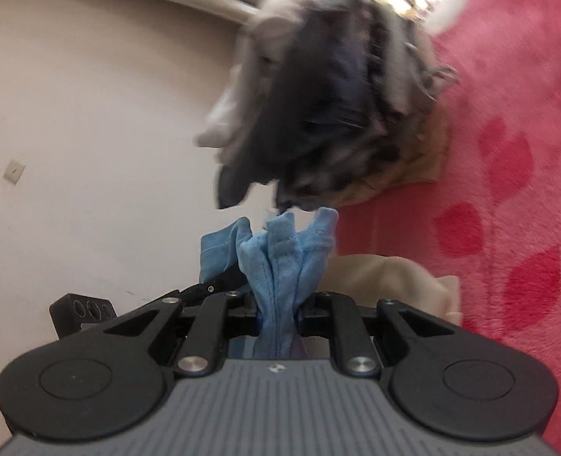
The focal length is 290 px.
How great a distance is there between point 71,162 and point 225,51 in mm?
941

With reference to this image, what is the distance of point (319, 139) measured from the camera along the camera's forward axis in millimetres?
229

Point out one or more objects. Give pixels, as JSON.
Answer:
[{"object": "beige garment", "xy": [387, 281]}]

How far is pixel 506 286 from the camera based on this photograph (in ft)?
0.419

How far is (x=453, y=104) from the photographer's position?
211mm

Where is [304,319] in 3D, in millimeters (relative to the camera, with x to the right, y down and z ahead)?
(8, 31, 92)

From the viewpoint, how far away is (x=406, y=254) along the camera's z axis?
0.716 ft

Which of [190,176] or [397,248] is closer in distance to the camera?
[397,248]

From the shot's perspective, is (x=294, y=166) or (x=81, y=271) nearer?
(x=294, y=166)

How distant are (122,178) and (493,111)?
3.739 ft

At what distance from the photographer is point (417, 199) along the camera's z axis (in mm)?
227

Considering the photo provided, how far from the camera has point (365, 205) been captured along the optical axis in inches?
11.48

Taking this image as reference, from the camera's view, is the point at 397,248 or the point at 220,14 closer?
the point at 397,248

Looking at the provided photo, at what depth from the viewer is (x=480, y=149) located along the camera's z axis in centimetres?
17.5

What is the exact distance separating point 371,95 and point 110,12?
1.610m

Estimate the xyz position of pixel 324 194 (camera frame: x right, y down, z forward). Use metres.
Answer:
(0.045, -0.034, 0.289)

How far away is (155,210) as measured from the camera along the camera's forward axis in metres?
1.025

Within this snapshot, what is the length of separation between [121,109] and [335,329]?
1283mm
